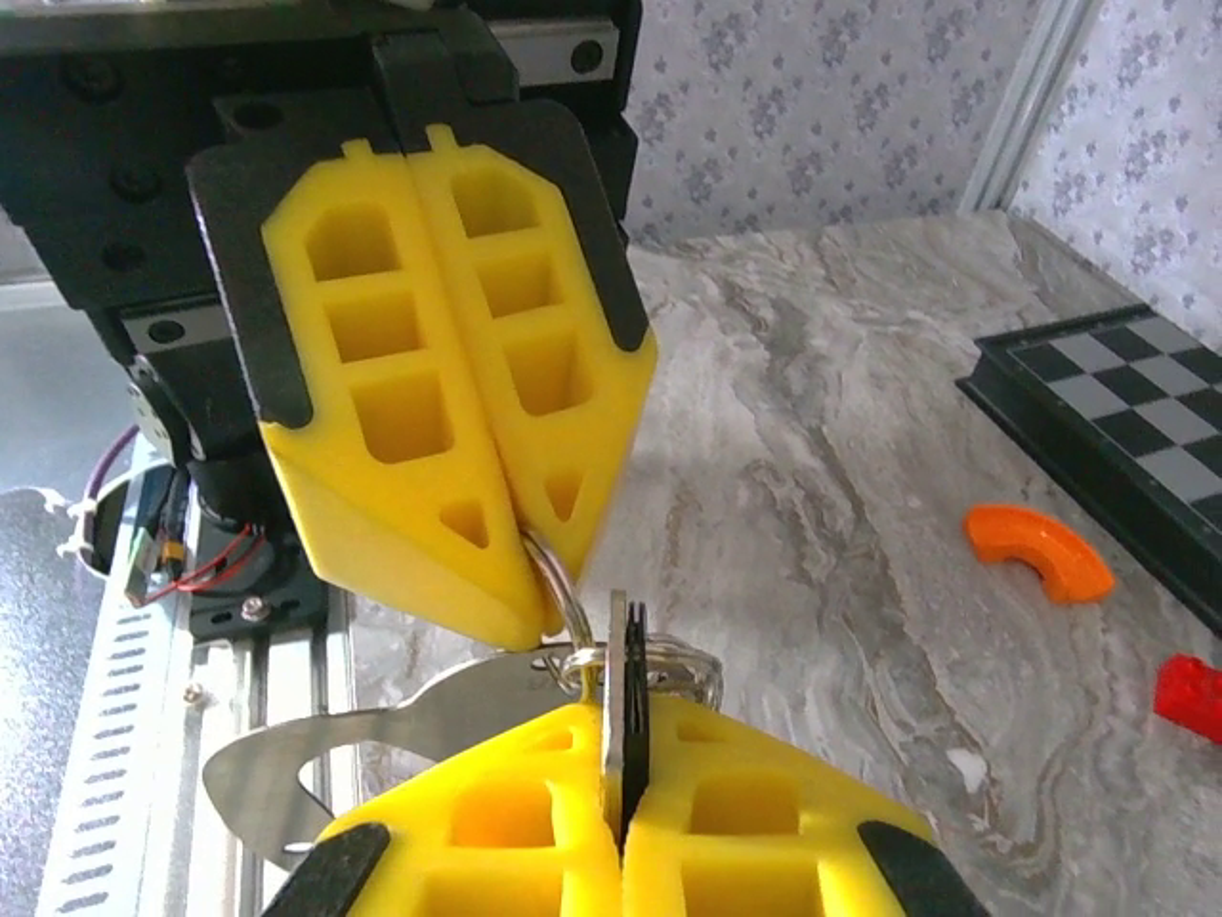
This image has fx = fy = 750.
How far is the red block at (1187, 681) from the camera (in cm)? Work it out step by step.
Physical span: about 3.7 cm
Edge pixels: (1187, 656), (1187, 728)
Span in pixels = 728 - 656 = 72 px
Depth = focal length * physical span / span in pixels = 750 * 3.7 / 72 = 38.5 cm
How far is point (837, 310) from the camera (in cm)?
65.4
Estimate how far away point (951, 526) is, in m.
0.483
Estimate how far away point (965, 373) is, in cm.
60.1
